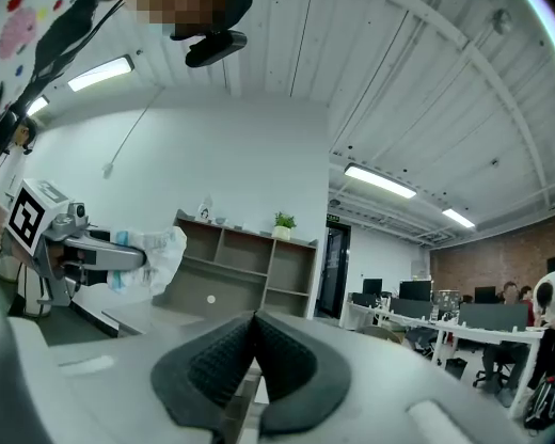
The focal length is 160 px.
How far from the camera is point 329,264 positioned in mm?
4309

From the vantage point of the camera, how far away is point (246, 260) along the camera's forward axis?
96.1cm

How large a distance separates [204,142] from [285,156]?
2.215 feet

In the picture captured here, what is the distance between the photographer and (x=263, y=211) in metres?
1.075

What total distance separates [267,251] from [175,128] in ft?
4.472

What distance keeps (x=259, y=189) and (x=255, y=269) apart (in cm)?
54.7

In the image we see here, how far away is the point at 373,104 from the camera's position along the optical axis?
1436mm

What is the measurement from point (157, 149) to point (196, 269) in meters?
1.080

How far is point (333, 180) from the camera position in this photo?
2769 millimetres

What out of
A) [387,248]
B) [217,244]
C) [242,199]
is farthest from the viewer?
[387,248]

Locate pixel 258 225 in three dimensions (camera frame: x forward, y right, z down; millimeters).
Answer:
(1042, -120, 24)

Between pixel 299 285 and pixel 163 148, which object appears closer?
pixel 299 285

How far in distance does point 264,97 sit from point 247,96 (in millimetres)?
177

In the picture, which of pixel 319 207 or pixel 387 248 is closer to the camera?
pixel 319 207

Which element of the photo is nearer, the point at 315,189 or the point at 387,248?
the point at 315,189

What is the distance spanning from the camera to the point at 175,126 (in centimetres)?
119.7

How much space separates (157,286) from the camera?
164 millimetres

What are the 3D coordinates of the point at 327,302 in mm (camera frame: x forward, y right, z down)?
(3874, 1321, 2050)

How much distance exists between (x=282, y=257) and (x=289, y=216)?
0.884 feet

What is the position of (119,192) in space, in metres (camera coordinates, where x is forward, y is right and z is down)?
(0.932, -1.259, -0.259)

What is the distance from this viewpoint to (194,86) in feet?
4.665

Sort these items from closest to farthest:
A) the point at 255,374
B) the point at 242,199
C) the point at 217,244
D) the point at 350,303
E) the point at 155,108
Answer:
the point at 255,374 < the point at 217,244 < the point at 242,199 < the point at 155,108 < the point at 350,303

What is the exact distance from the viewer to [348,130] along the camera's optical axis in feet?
6.037
